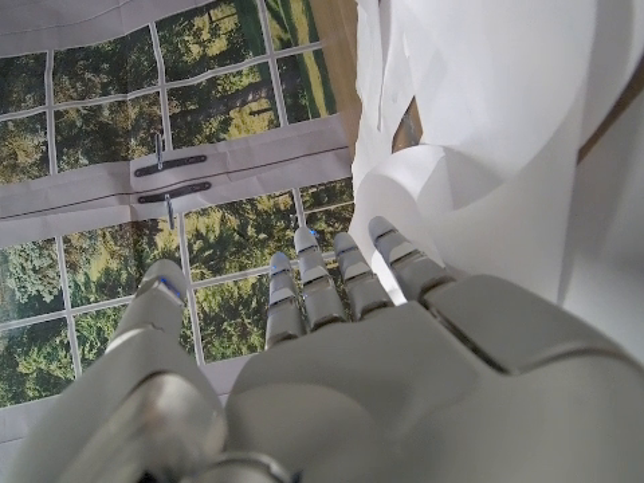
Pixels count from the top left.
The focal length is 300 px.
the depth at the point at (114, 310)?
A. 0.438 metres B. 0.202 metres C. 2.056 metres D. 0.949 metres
A. 0.438 metres
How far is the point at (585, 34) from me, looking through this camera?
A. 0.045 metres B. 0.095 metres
B. 0.095 metres
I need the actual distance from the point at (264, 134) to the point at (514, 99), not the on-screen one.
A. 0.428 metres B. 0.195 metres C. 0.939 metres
A. 0.428 metres
